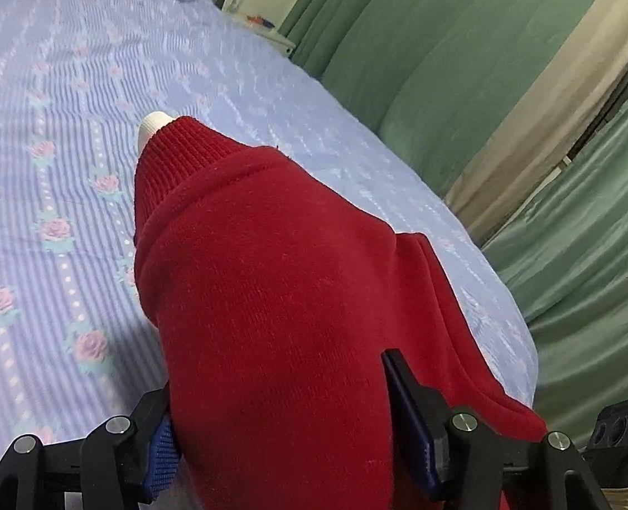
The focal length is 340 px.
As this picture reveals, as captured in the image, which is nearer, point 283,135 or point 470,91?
point 283,135

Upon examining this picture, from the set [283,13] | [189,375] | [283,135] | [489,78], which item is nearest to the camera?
[189,375]

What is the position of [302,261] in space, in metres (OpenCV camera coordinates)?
(-0.003, 0.002, 0.098)

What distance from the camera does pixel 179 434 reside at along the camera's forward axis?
82mm

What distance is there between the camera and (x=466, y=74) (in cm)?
125.2

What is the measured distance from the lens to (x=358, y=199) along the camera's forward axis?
46.5 centimetres

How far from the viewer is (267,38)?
1.738 meters

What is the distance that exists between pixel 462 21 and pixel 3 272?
1.733m

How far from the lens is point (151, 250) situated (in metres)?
0.098

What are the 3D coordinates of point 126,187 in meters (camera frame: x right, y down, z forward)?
(-0.147, -0.056, 0.241)

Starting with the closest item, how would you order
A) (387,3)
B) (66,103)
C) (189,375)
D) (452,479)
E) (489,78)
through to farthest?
1. (452,479)
2. (189,375)
3. (66,103)
4. (489,78)
5. (387,3)

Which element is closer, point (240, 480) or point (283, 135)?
point (240, 480)

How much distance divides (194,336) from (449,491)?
0.077 m

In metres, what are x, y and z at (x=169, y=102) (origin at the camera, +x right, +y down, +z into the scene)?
(-0.167, -0.184, 0.355)

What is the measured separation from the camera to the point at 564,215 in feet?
3.551

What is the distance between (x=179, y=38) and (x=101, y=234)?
49.4 centimetres

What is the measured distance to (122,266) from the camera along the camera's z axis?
0.201 meters

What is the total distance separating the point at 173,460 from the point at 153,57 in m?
0.516

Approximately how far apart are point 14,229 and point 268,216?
0.612 feet

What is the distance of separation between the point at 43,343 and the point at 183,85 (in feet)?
1.250

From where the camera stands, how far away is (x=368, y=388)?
83mm

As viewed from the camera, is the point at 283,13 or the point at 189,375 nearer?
the point at 189,375

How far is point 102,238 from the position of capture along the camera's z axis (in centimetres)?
20.2
